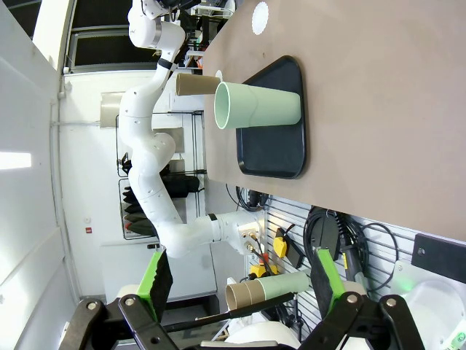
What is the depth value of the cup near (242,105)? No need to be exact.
439 millimetres.
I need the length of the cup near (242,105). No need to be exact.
171 millimetres.
